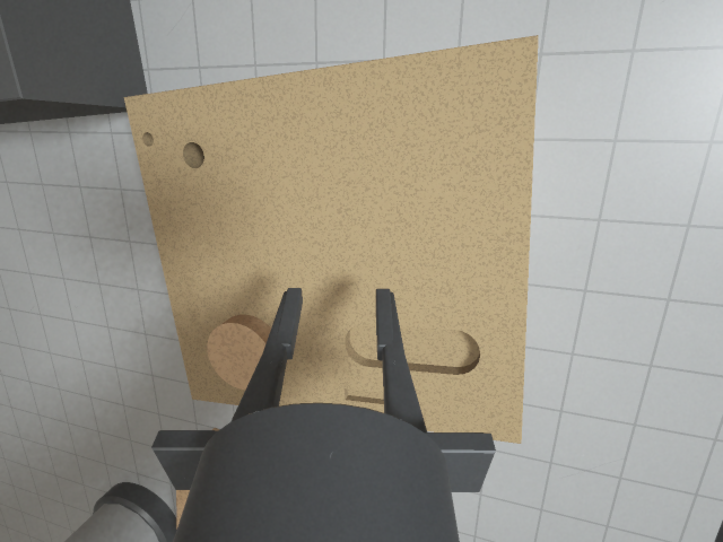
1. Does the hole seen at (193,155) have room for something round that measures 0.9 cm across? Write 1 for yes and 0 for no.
1
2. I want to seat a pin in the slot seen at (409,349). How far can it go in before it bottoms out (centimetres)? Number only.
0.8
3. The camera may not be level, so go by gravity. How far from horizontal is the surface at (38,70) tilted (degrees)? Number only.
90
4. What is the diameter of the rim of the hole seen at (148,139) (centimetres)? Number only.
0.8
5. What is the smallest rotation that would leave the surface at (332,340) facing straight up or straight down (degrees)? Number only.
0
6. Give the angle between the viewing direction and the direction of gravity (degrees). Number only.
25
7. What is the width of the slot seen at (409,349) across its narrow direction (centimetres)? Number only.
2.7
